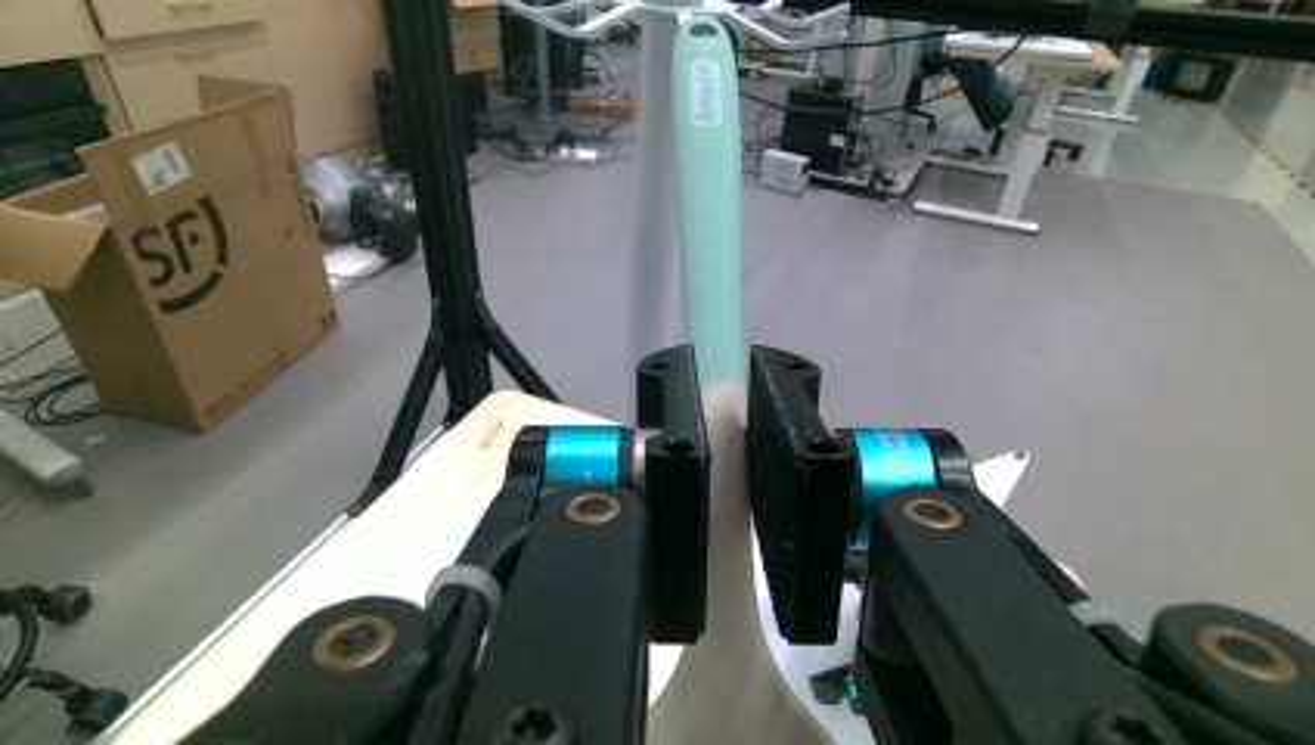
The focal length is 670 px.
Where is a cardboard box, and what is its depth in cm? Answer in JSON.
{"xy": [190, 296], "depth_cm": 144.4}
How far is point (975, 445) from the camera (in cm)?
157.9
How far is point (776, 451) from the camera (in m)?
0.09
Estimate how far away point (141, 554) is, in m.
1.26
